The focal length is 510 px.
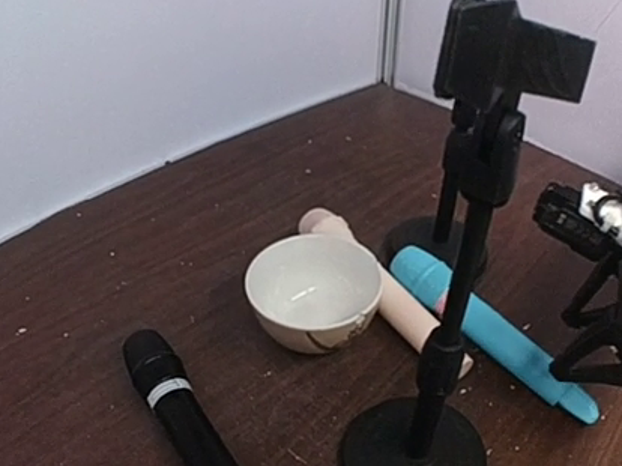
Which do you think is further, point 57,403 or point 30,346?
point 30,346

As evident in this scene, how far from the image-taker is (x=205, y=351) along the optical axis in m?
0.44

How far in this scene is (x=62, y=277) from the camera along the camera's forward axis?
525 mm

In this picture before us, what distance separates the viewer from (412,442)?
0.32 m

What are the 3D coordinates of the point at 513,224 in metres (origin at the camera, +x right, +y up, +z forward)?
(0.245, 0.011, 0.580)

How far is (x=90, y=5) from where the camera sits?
0.56 metres

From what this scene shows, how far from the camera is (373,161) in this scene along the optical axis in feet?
2.30

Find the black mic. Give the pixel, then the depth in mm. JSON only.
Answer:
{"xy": [196, 444], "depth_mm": 335}

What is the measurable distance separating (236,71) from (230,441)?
0.57 m

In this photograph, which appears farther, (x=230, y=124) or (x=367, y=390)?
(x=230, y=124)

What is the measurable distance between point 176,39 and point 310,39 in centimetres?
25.4

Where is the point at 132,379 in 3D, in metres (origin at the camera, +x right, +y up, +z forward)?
(-0.146, -0.116, 0.382)

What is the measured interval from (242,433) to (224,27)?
1.874 feet

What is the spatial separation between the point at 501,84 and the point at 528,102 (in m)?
0.74

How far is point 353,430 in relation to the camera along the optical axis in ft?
1.19

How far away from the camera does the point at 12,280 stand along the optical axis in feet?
1.71

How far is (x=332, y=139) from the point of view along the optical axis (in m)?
0.76

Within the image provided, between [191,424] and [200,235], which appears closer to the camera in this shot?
[191,424]
